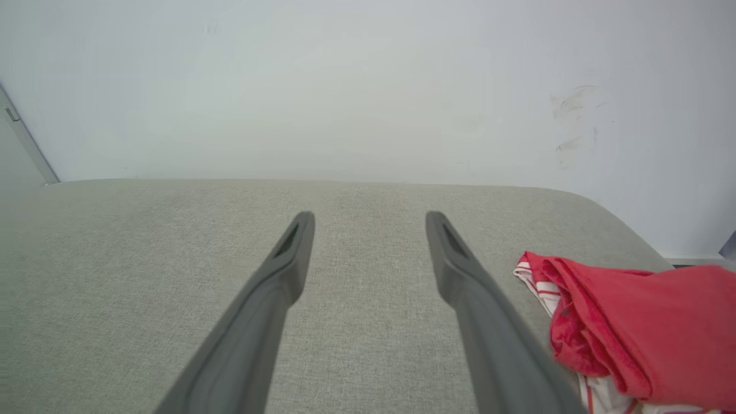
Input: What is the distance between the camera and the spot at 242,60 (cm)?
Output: Depth: 58.4 centimeters.
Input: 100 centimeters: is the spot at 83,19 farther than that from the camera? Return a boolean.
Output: false
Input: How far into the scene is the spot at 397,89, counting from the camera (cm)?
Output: Roughly 58.0 centimeters from the viewpoint.
